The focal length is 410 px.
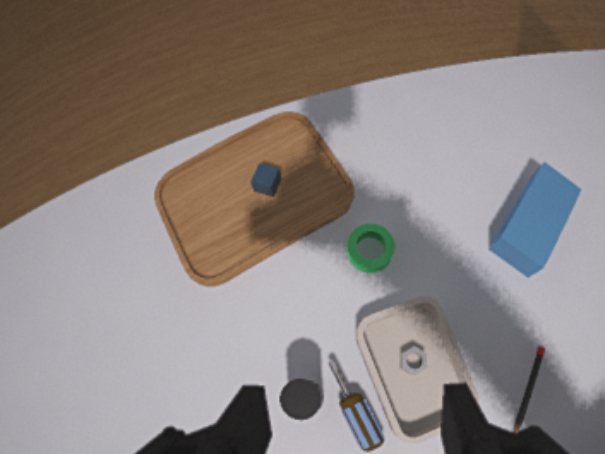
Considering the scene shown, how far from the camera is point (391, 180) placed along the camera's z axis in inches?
18.65

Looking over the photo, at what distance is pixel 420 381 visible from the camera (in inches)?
15.03

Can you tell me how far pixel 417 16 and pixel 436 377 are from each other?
1.929m

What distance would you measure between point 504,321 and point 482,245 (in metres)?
0.091

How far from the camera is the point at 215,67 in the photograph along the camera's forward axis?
5.740 feet

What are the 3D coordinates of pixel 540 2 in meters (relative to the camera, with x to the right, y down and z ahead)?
(1.309, -1.395, 1.885)

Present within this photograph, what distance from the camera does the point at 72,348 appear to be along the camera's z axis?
0.428 meters

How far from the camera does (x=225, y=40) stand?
1.819m

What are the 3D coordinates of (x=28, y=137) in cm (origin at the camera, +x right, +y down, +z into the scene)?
(-138.8, -48.4, 173.2)

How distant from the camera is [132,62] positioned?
1829 mm

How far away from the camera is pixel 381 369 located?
0.390m

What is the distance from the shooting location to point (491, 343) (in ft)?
1.286
